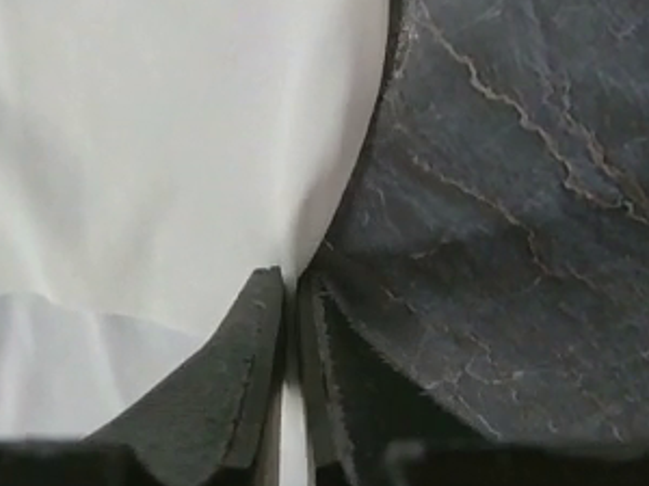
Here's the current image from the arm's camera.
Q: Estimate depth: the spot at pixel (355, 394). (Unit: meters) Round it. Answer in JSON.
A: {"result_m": 0.09}
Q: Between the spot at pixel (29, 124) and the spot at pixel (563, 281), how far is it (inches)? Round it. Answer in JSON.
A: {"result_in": 4}
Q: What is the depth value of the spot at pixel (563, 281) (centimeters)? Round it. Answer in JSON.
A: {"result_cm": 14}
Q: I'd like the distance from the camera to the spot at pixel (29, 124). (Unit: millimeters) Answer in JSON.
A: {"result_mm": 155}
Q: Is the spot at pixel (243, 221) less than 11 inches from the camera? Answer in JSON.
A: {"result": true}
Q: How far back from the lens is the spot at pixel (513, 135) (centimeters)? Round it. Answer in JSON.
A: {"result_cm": 13}
